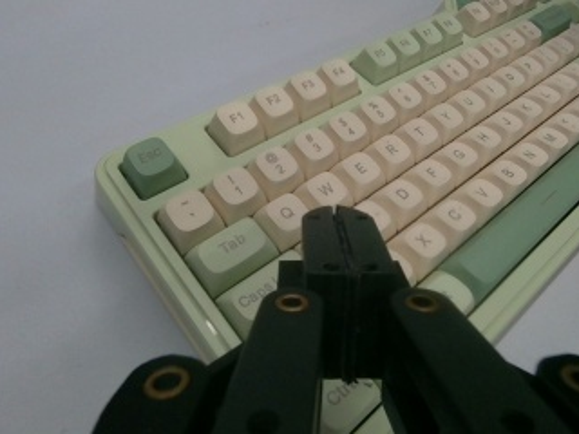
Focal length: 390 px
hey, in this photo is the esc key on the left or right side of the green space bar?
Left.
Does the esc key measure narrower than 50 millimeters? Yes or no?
Yes.
